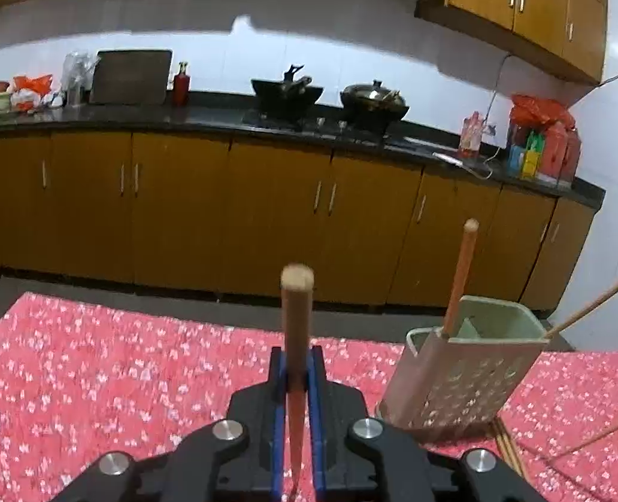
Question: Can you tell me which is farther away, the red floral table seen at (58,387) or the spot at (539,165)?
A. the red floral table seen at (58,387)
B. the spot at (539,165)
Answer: B

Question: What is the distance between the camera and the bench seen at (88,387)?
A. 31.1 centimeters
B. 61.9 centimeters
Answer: A

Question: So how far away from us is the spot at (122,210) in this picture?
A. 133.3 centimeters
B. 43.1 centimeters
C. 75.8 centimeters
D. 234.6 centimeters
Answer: A

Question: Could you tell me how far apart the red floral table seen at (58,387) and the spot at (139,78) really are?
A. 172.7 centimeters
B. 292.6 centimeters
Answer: A

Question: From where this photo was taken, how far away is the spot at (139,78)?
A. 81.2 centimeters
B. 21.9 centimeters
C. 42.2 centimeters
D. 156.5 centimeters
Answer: D

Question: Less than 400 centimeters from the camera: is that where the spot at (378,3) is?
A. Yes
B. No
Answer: A

